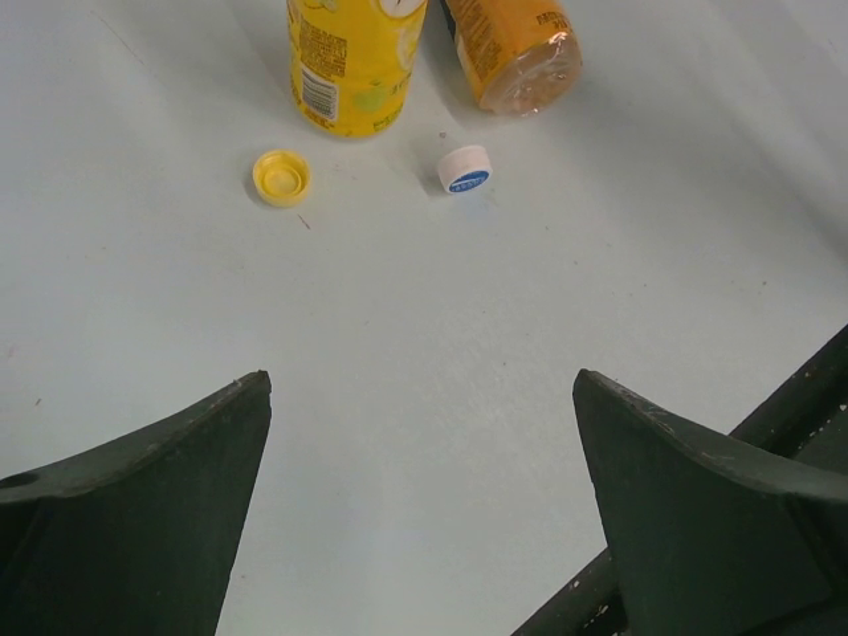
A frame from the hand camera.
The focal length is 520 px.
Suppose the frame gets spun around a half turn. Would the yellow cap near 281,171 then be to the right or left of the white cap near 467,168?
Answer:
right
Does a tool sliding straight from the yellow cap near 281,171 to the white cap near 467,168 move toward the image's right edge?
Answer:
yes
